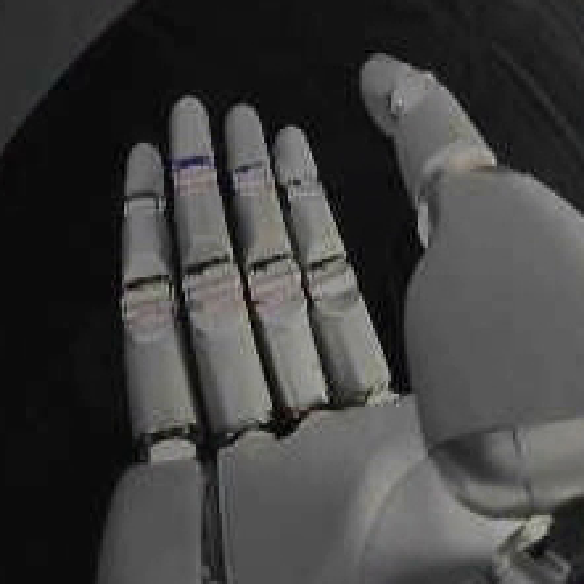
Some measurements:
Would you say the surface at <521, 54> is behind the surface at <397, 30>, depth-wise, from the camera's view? Yes
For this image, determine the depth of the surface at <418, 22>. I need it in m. 0.696
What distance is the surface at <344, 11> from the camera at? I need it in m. 0.641
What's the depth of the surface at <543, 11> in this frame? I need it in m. 0.886
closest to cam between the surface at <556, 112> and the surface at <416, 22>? surface at <416, 22>
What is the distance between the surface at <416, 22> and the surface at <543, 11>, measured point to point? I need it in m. 0.703
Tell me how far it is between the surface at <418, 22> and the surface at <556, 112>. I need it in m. 0.524
